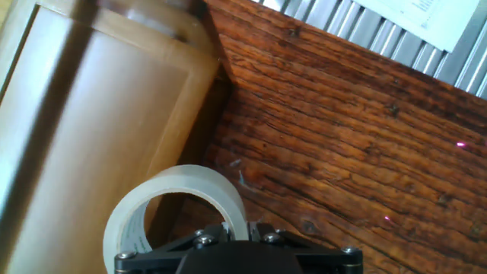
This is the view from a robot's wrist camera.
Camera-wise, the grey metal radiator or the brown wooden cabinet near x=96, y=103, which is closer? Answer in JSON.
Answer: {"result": "brown wooden cabinet"}
